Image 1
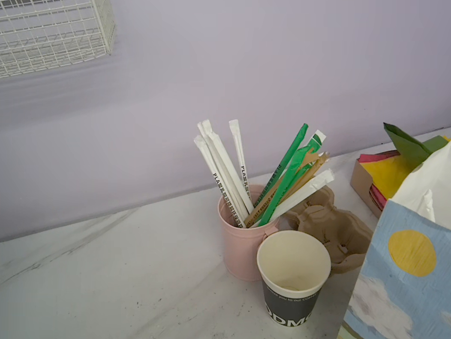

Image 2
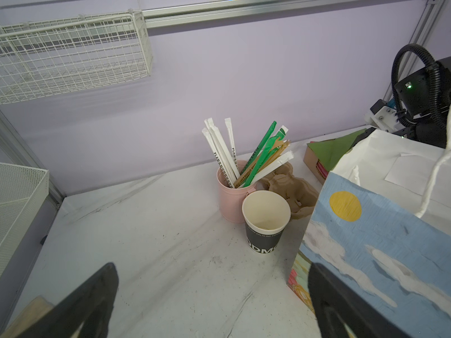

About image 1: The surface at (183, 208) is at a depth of 604mm.
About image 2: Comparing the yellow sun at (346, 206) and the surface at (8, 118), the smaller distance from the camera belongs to the yellow sun at (346, 206).
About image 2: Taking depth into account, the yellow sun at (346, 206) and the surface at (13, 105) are 696mm apart.
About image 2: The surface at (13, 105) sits 427mm from the camera.
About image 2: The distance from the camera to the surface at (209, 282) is 379mm.
